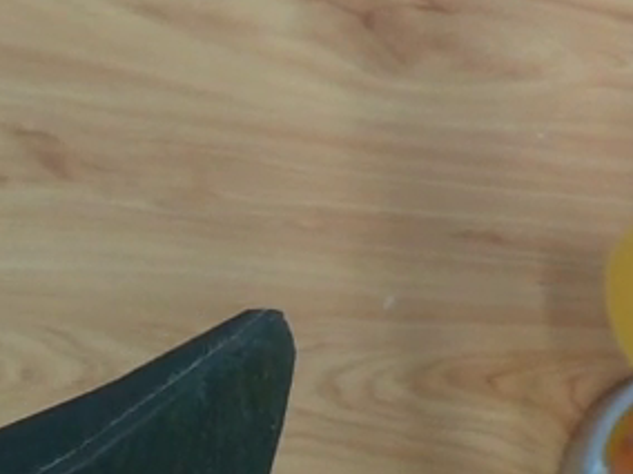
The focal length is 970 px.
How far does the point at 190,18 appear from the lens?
1.427ft

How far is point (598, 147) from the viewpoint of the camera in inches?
18.88

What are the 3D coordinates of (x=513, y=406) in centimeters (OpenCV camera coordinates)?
(8.6, 7.4, 41.4)

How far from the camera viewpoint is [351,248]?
1.375ft

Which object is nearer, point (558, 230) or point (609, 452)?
point (609, 452)

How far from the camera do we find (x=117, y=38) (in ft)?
1.384

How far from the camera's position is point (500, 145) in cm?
46.1

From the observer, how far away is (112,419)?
0.108m

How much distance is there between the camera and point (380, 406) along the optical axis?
39.7cm

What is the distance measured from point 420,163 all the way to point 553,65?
10.3cm

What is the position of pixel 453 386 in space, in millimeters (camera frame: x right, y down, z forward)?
(59, 64, 410)

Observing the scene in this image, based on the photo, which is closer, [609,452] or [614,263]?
[614,263]

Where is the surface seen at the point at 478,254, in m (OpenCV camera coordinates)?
(0.074, 0.008, 0.437)

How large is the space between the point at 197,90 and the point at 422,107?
10.2cm

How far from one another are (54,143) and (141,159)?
1.22 inches

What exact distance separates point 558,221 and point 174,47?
18.9cm

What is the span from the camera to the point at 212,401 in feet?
0.416

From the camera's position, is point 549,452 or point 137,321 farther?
point 549,452

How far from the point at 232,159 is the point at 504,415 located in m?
0.158

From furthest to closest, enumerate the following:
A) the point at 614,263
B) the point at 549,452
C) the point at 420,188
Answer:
the point at 420,188 → the point at 549,452 → the point at 614,263

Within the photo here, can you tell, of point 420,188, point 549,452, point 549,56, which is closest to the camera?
point 549,452

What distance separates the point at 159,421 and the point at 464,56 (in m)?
0.389

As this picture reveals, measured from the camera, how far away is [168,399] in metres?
0.115
